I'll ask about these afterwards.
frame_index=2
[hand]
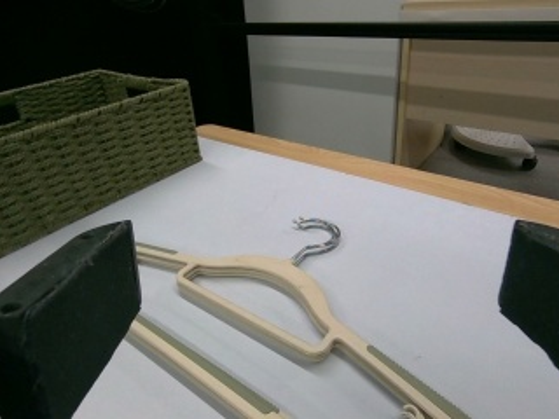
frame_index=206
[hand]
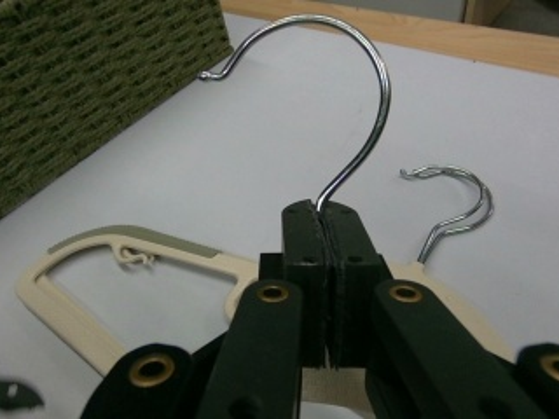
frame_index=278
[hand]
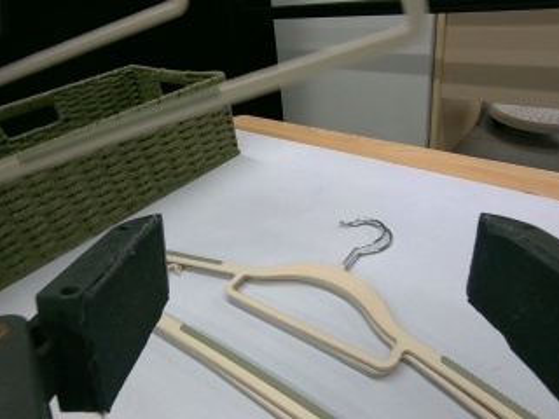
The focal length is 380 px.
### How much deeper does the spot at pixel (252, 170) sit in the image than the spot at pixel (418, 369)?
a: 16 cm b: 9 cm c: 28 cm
c

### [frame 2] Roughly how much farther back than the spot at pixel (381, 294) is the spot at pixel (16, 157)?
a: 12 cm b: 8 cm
b

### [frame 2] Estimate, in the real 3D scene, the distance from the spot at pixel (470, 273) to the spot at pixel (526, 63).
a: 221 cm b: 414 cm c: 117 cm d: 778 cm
c

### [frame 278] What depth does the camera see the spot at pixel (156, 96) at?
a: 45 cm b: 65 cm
b

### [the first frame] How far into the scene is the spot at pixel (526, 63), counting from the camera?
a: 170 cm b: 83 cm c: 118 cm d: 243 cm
c

